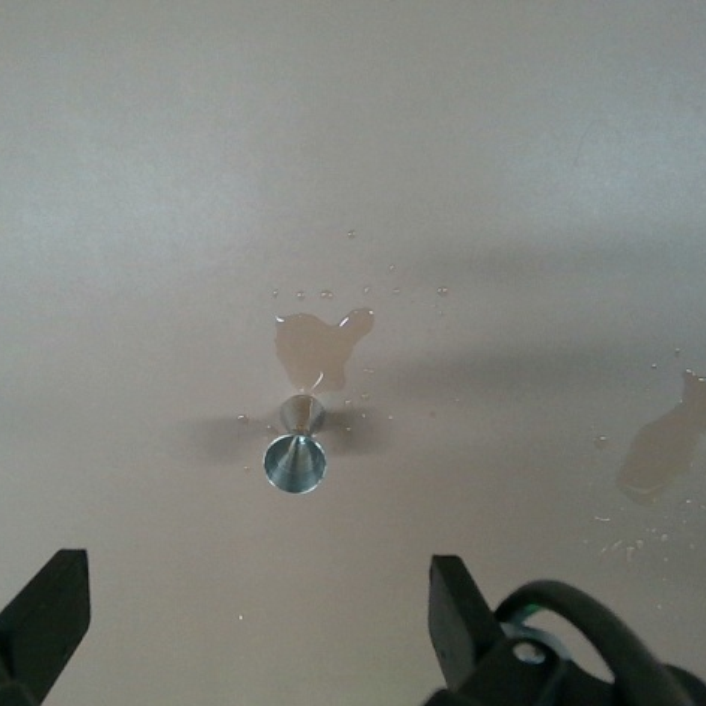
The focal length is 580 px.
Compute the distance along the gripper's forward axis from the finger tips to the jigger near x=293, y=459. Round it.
11 in.

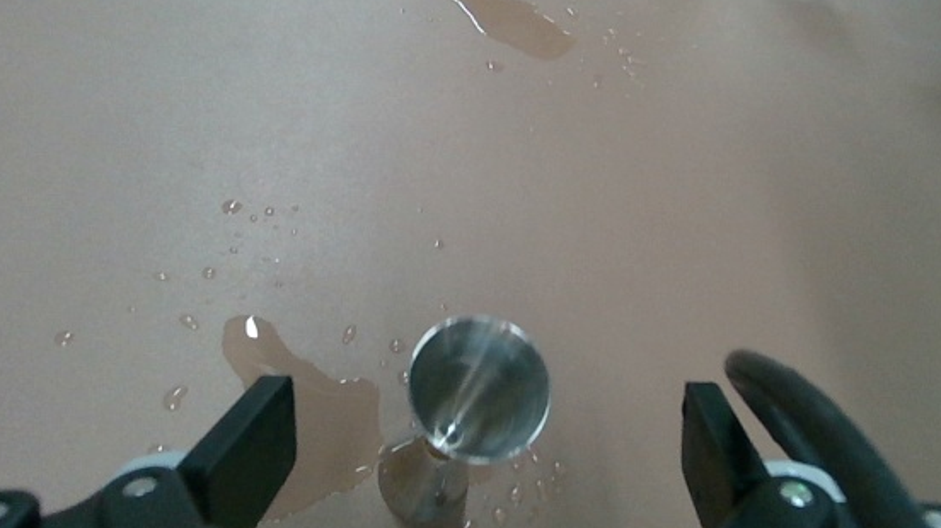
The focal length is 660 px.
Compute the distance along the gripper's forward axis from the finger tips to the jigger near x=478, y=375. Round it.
3 in.

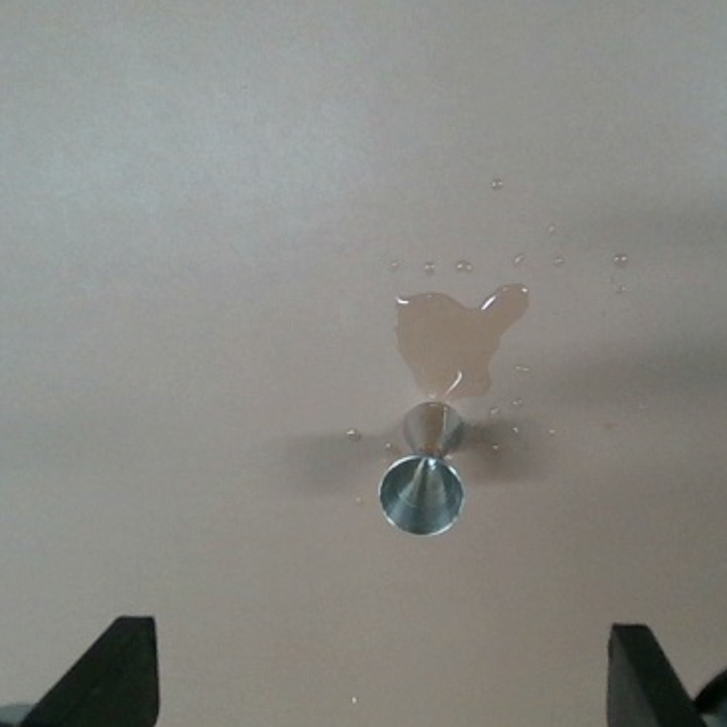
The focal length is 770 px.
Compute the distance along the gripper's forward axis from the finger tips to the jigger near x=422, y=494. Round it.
11 in.

